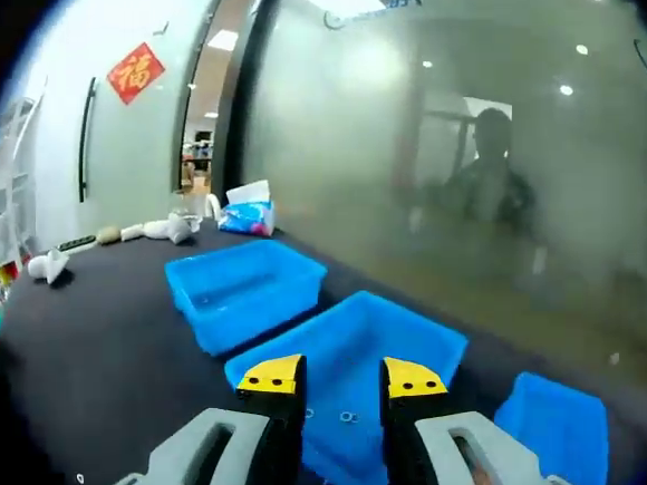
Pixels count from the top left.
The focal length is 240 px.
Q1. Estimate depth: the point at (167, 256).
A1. 0.355 metres

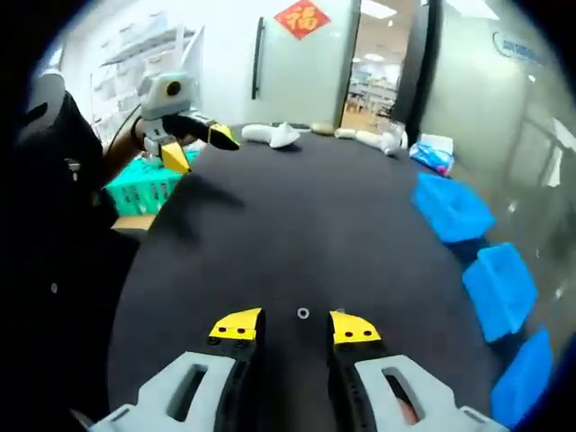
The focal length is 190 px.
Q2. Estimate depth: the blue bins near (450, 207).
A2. 0.209 metres

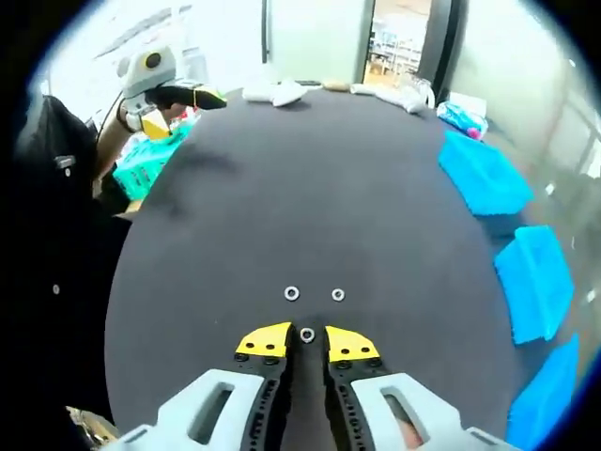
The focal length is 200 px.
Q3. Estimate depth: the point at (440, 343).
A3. 0.110 metres

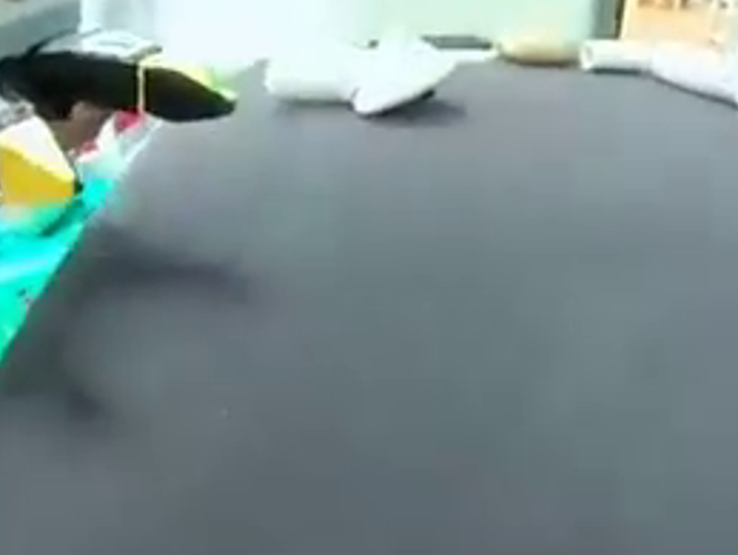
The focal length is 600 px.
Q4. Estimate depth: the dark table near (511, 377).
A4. 0.190 metres

